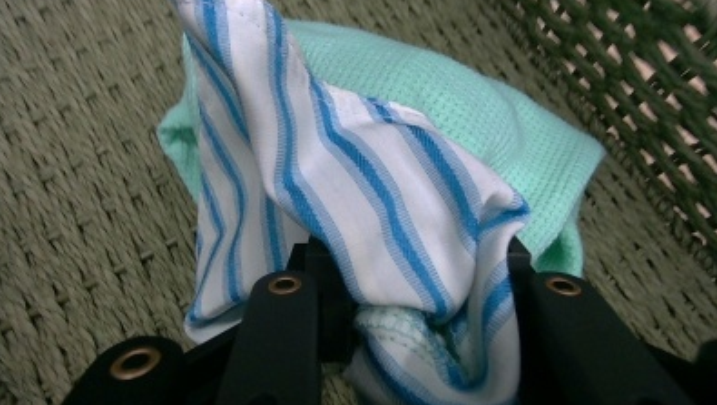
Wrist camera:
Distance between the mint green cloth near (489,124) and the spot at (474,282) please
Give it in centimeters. 5.0
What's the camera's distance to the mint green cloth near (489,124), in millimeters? 110
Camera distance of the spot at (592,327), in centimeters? 6.0
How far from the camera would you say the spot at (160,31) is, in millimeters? 179
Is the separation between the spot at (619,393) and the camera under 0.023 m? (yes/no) no
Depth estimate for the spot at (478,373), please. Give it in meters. 0.072
